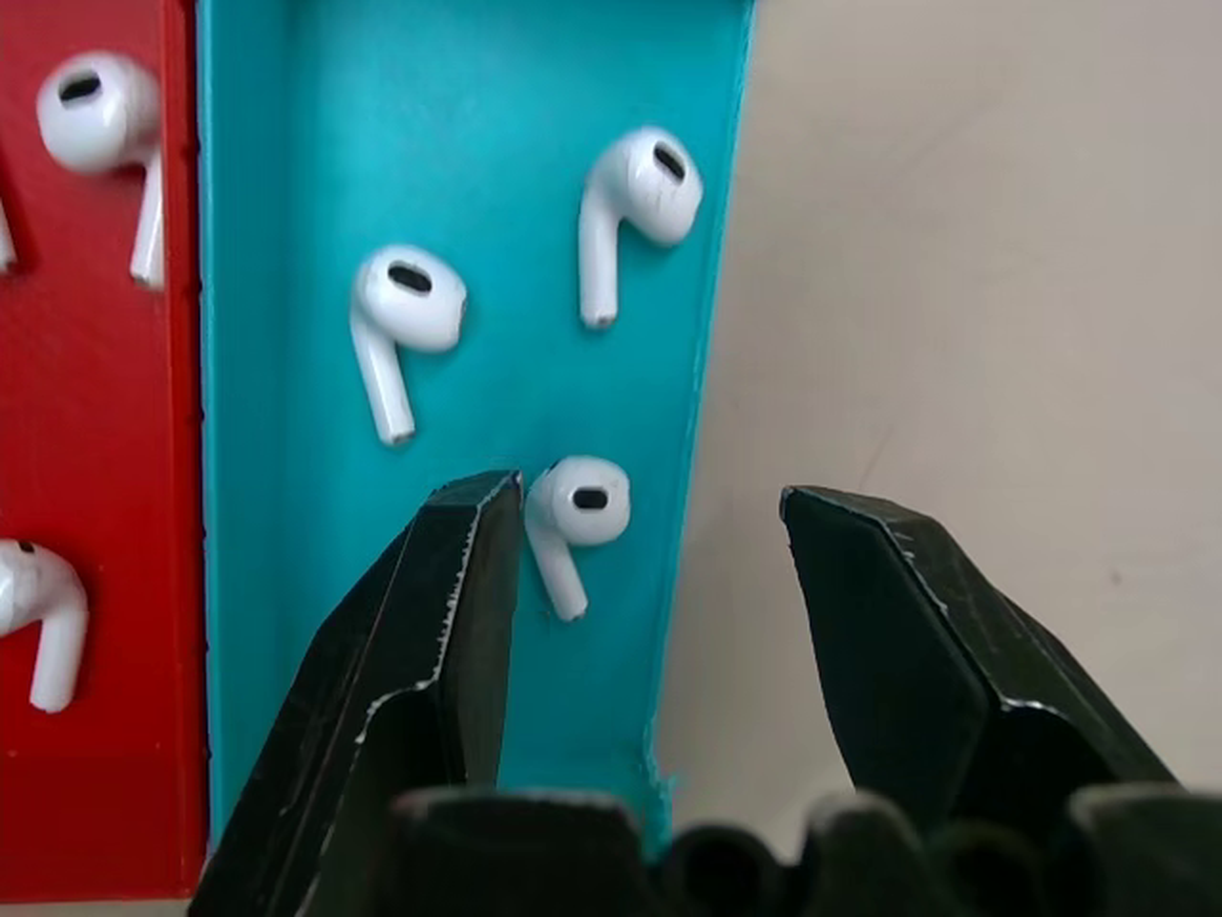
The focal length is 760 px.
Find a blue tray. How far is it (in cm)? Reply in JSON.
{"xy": [367, 125], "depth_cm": 11.8}
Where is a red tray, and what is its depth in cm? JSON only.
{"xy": [100, 354], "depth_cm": 12.1}
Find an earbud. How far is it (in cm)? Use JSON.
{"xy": [100, 104], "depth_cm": 10.5}
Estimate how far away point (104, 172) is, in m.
0.115
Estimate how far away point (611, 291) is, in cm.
12.6
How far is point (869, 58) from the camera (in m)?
0.130
